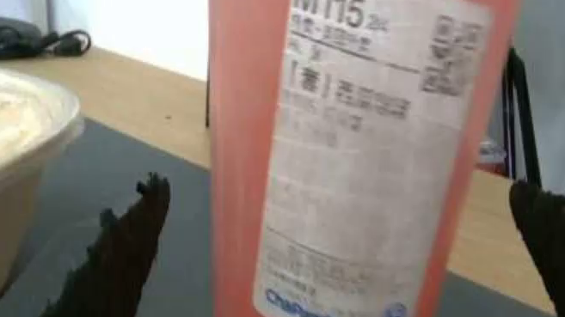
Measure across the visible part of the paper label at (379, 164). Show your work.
Real size ≈ 3.5 cm
Edges: (274, 137), (448, 182)
Size in pixels = √((448 - 274)² + (182 - 137)²) = 180 px
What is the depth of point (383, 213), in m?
0.081
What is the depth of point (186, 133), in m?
0.468
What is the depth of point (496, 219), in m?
0.422
